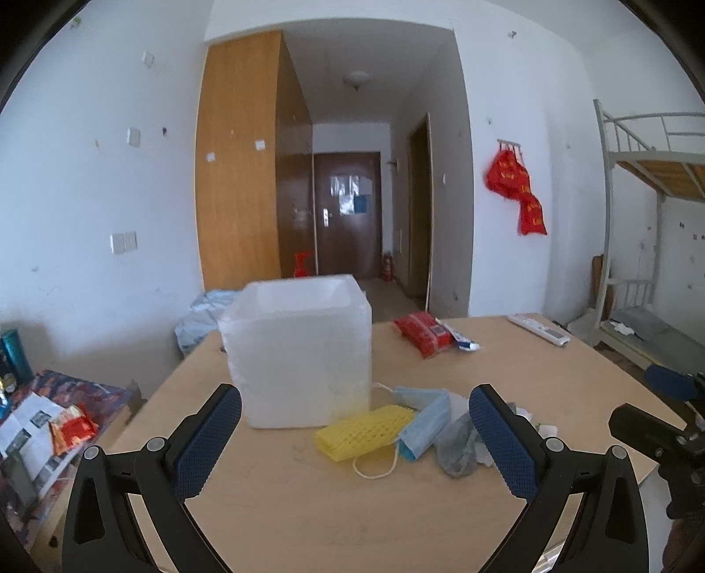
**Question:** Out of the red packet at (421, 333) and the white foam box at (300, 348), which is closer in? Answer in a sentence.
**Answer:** Of the white foam box at (300, 348) and the red packet at (421, 333), the one nearer the lens is the white foam box.

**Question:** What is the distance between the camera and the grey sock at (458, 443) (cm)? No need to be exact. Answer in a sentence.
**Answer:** The grey sock at (458, 443) has a depth from the camera of 26 cm.

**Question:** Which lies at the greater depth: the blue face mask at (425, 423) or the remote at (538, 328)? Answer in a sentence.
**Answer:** Of the blue face mask at (425, 423) and the remote at (538, 328), the one with the larger depth is the remote.

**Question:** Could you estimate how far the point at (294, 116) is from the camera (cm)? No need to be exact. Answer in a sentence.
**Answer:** The z-distance from the camera to the point at (294, 116) is 200 cm.

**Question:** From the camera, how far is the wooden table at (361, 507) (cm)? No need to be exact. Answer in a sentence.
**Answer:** Measured from the camera, the wooden table at (361, 507) is 22 cm away.

